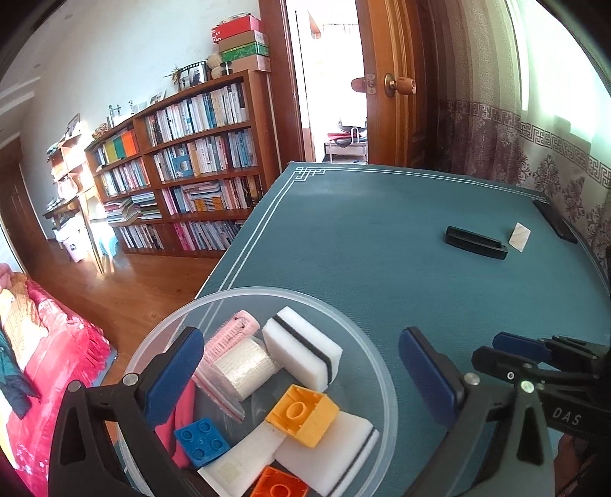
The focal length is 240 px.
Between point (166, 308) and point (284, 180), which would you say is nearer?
point (284, 180)

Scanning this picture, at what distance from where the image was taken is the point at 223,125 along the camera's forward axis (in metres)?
1.010

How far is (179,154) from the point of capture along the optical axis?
114.7cm

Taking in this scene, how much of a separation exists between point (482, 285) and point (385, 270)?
129 millimetres

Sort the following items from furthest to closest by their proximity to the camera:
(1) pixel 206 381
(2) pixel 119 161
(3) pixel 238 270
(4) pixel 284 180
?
(2) pixel 119 161, (4) pixel 284 180, (3) pixel 238 270, (1) pixel 206 381

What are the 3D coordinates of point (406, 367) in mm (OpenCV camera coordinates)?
(49, 49, 94)

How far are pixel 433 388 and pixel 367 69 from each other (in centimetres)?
63.5

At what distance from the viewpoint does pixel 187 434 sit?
119mm

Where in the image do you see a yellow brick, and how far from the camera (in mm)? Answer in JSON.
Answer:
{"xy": [304, 415], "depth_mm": 114}

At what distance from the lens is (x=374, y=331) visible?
0.675 ft

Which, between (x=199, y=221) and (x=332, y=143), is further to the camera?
(x=332, y=143)

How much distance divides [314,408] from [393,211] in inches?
12.95

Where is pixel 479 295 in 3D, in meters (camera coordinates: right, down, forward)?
(0.207, 0.040, 0.213)

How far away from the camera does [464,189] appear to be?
412mm

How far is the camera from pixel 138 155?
1130 mm

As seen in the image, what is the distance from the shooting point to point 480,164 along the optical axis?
20.29 inches

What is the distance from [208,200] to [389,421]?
1.435m

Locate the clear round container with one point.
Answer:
(376, 367)

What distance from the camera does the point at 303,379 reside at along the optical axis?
0.158 metres
